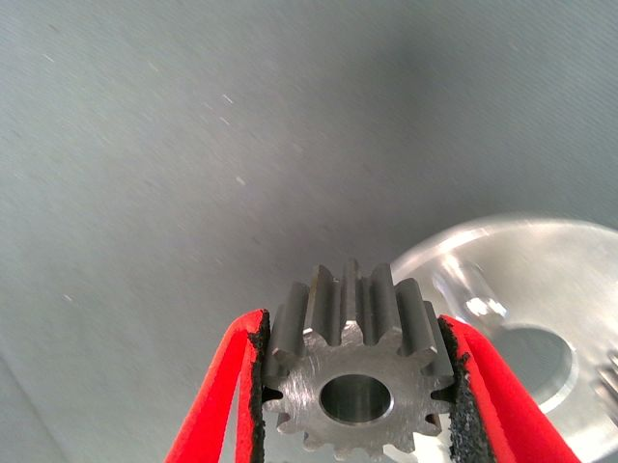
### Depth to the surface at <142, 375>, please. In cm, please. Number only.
17.0

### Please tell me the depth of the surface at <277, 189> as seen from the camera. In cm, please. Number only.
13.2

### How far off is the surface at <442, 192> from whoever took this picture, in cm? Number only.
13.1

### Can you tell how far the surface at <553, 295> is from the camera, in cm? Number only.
14.0

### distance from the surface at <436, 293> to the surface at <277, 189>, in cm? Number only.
7.1

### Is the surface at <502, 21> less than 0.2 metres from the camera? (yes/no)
Yes

